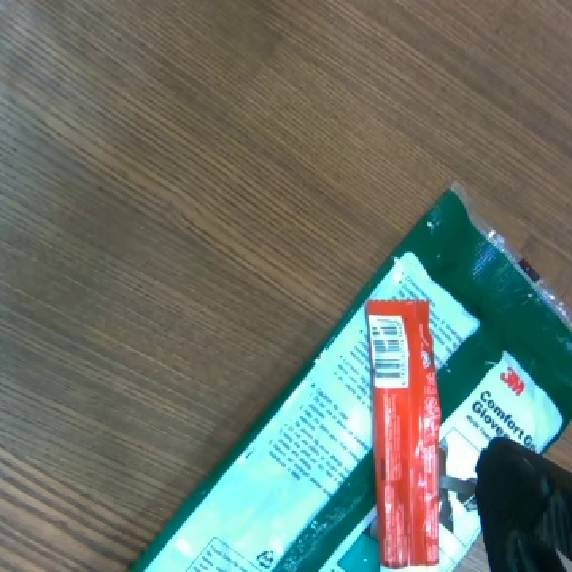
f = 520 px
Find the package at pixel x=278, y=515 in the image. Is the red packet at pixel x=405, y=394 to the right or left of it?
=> right
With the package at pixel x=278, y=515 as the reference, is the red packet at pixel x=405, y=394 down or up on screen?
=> up
